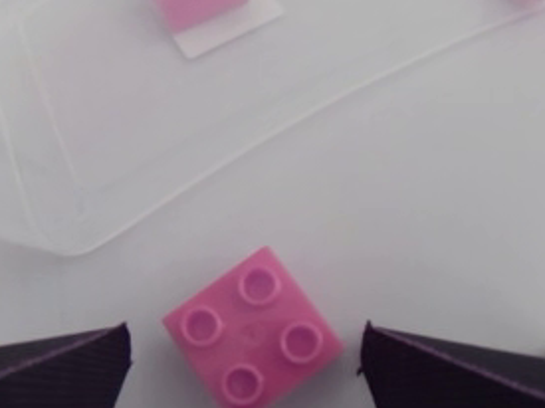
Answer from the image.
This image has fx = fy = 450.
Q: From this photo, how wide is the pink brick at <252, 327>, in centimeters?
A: ~3.0 centimeters
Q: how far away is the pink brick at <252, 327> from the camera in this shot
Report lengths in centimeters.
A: ~9.8 centimeters
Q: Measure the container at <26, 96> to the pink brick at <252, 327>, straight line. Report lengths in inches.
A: ~4.9 inches
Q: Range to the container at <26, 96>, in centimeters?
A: ~15.3 centimeters
